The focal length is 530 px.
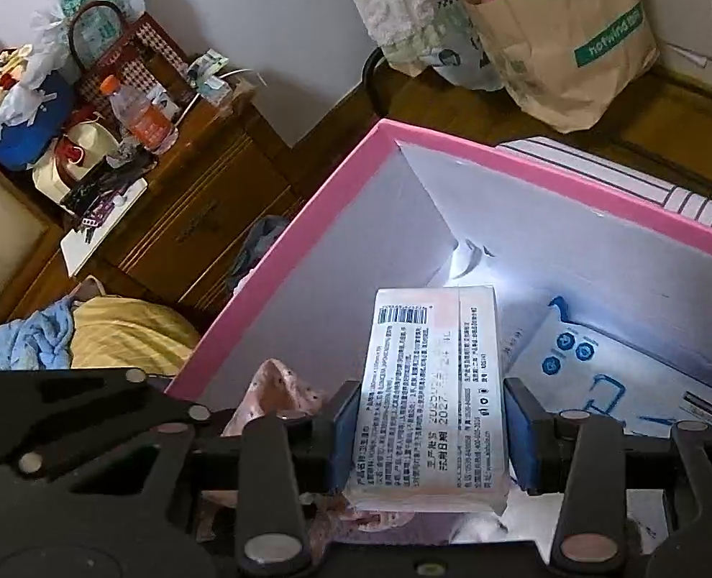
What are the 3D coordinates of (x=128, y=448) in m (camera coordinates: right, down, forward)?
(-0.041, 0.028, 0.087)

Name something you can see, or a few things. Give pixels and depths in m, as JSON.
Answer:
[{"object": "tissue pack", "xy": [431, 387], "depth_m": 0.137}]

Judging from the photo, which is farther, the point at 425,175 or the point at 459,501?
the point at 425,175

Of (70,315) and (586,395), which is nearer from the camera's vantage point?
(586,395)

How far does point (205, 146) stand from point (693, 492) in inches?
36.28

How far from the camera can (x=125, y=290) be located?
953 mm

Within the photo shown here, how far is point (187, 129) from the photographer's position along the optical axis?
88.8 centimetres

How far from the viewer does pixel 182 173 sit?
88.8cm

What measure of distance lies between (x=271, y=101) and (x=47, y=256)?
2.224 feet

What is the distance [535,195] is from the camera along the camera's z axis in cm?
17.8

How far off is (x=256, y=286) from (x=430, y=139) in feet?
0.289

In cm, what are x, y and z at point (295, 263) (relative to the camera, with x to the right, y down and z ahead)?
(-2.4, -1.0, 21.5)

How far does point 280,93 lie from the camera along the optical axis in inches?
51.65

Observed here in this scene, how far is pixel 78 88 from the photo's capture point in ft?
3.008

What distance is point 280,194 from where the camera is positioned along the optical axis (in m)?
1.023

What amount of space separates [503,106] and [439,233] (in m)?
1.099

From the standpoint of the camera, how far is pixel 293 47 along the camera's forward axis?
49.43 inches

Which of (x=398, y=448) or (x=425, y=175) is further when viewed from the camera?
(x=425, y=175)
